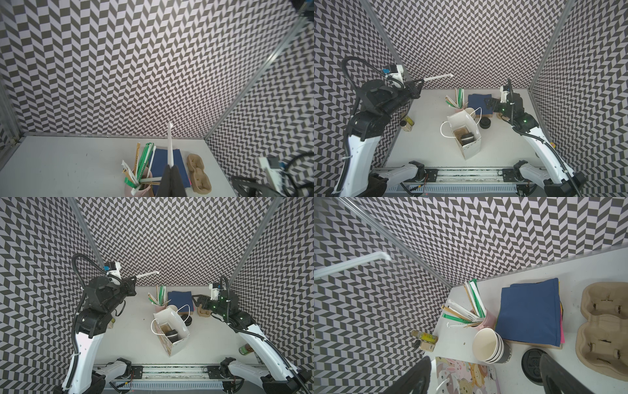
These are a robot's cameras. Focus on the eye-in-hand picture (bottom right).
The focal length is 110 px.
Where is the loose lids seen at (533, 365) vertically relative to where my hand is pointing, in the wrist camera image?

Estimate: 20.8 cm down.

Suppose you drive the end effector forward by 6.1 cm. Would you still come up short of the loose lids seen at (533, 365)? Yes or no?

yes

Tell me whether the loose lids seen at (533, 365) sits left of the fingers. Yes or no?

no

